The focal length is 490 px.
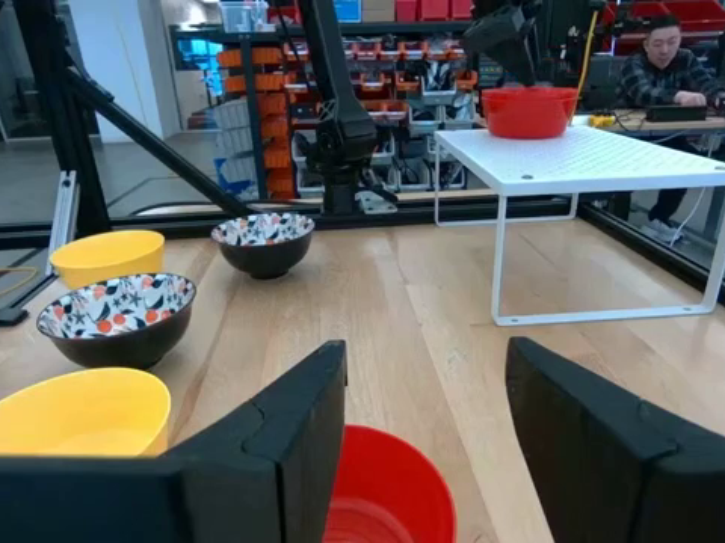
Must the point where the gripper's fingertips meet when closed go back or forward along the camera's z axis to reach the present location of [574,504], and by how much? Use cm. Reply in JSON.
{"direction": "back", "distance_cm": 3.3}

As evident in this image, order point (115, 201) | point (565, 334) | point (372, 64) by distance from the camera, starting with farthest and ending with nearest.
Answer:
point (115, 201) → point (372, 64) → point (565, 334)

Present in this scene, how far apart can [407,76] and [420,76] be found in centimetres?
6.2

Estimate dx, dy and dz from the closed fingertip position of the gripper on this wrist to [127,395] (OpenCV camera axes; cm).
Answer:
(-17.1, 6.4, 22.3)

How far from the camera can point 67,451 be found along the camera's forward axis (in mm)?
323

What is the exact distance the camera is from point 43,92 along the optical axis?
2.112ft

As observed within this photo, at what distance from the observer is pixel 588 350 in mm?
411

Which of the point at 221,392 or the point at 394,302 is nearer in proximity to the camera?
the point at 221,392

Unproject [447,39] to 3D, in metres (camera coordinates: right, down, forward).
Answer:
(0.380, -1.029, 2.175)

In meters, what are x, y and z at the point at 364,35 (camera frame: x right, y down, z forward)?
(0.011, -1.023, 2.130)

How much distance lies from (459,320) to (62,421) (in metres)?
0.329

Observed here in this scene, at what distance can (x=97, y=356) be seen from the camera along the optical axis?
37.1 centimetres

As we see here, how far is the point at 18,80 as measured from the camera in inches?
183.15

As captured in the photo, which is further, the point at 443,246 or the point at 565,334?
the point at 443,246

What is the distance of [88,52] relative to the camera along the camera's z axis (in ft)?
13.933

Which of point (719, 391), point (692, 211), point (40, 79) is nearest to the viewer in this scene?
point (719, 391)

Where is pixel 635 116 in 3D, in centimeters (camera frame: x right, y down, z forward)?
(129.0, -73.2, 228.1)

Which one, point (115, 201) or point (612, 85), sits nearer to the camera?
point (612, 85)

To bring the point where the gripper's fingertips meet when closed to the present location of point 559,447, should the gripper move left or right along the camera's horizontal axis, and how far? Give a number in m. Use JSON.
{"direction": "right", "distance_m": 0.019}

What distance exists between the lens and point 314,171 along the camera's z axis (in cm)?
73.2

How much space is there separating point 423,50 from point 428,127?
1.076 feet

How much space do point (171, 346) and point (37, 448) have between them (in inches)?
4.62

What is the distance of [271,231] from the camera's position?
2.026 ft

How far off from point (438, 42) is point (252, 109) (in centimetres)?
104.8

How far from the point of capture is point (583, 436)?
72 mm

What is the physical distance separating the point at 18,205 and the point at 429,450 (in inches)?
139.17

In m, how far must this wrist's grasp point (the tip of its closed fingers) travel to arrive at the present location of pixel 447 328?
0.359
